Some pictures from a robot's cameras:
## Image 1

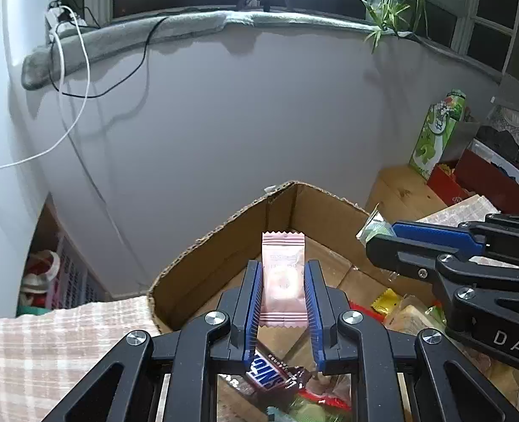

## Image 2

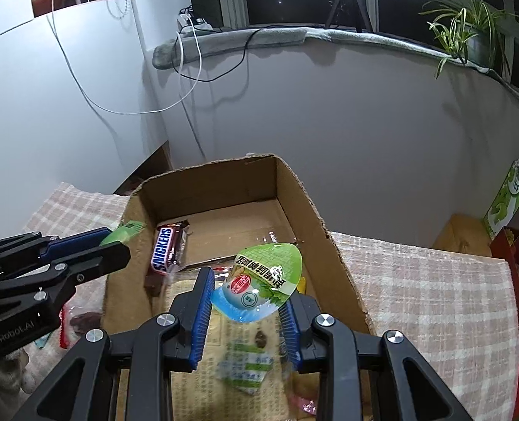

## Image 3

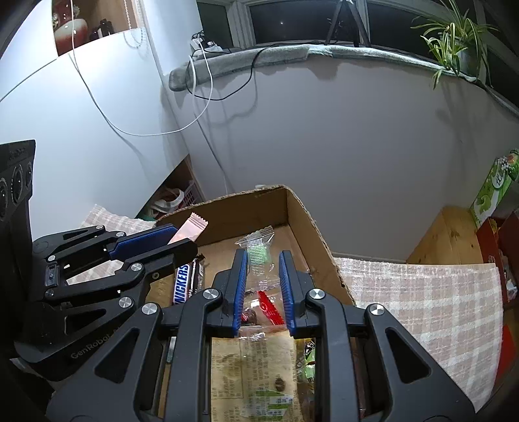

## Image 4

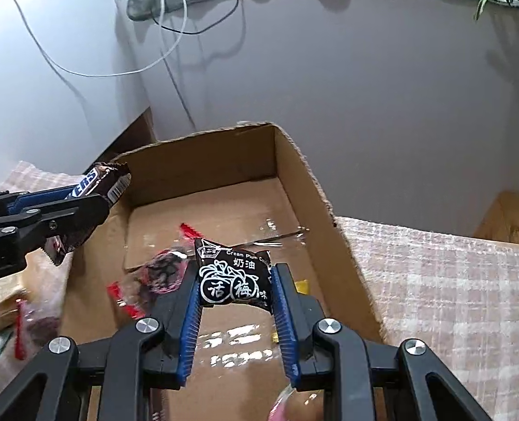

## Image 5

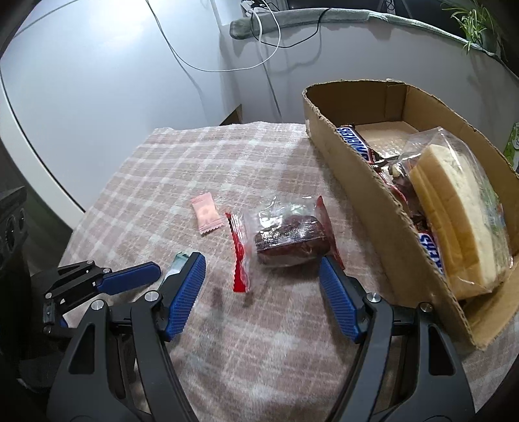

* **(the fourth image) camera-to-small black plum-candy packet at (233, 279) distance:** 11 cm.
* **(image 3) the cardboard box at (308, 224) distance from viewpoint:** 18 cm.
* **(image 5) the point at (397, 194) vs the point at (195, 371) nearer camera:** The point at (195, 371).
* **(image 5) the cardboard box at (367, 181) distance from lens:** 10 cm.
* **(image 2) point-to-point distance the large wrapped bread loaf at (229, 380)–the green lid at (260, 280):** 7 cm.
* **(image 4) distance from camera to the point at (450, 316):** 17 cm.
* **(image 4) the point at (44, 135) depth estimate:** 43 cm.
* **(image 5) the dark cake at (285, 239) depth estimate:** 12 cm.
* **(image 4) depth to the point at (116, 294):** 20 cm.
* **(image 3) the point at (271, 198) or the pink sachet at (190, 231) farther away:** The point at (271, 198).
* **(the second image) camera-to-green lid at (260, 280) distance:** 10 cm.
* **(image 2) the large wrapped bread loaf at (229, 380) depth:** 11 cm.
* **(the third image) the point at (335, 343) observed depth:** 5 cm.
